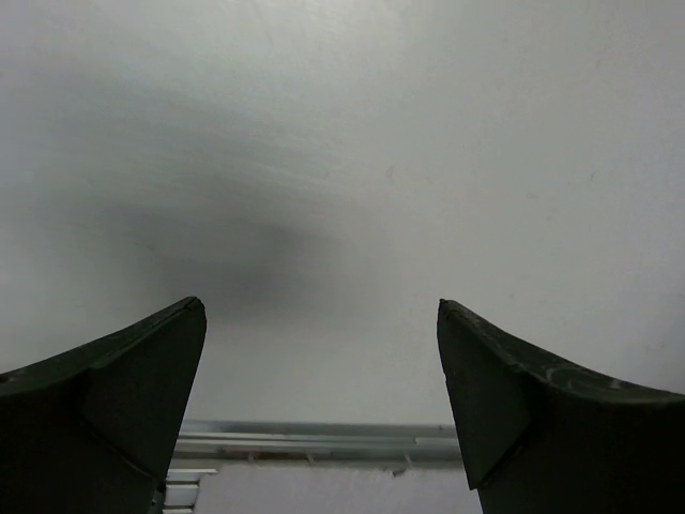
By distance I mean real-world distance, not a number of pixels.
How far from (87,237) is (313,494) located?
28.2 cm

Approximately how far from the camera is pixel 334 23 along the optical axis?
204mm

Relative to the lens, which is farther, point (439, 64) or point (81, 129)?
point (439, 64)

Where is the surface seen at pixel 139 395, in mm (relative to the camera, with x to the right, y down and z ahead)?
(-47, 33, 101)

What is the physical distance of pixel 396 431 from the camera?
358mm

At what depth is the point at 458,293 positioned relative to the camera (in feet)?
0.98

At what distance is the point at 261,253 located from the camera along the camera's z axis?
0.25 metres

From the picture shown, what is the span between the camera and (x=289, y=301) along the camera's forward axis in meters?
0.27

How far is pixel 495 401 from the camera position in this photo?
9.4 cm

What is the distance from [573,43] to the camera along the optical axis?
234mm

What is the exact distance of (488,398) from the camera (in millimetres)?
98

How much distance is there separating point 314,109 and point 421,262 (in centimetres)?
12.2

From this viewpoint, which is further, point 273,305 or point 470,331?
point 273,305

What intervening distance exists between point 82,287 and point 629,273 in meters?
0.39

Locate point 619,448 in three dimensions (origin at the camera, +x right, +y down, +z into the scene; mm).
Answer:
(37, 24, 54)

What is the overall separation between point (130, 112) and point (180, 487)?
28.1 centimetres

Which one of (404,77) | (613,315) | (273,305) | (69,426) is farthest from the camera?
(613,315)
